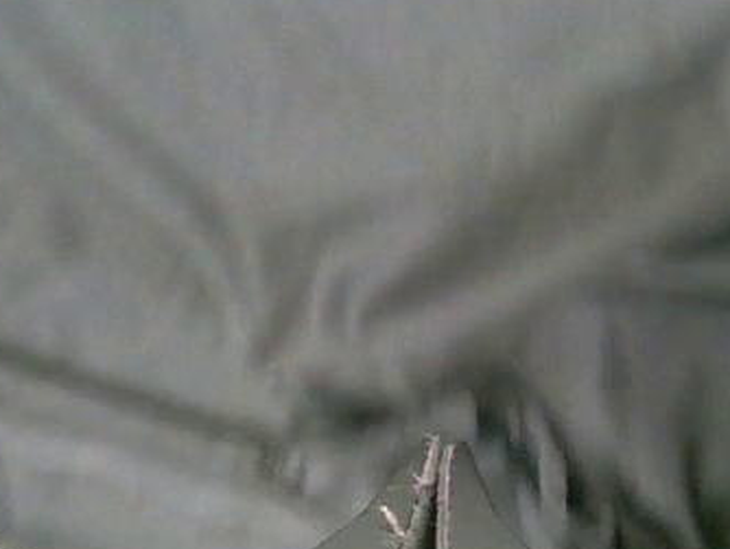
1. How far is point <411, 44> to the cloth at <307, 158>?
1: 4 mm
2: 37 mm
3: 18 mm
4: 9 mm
2
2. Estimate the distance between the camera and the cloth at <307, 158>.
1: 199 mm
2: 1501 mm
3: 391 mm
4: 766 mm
1
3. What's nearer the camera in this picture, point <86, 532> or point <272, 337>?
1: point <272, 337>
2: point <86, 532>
1
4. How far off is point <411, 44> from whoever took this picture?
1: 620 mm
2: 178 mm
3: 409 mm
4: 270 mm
2
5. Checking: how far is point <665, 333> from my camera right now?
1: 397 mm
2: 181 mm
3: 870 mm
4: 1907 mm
2
